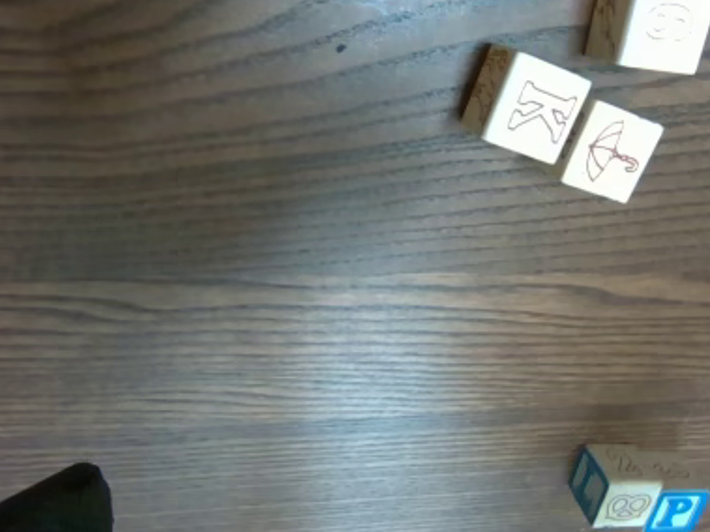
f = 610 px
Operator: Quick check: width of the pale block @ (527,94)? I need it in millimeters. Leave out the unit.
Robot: 36
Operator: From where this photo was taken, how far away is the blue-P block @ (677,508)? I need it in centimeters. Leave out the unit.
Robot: 30.6
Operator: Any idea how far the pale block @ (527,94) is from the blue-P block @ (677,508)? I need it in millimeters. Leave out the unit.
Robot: 227
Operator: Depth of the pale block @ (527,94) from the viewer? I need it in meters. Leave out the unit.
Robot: 0.198
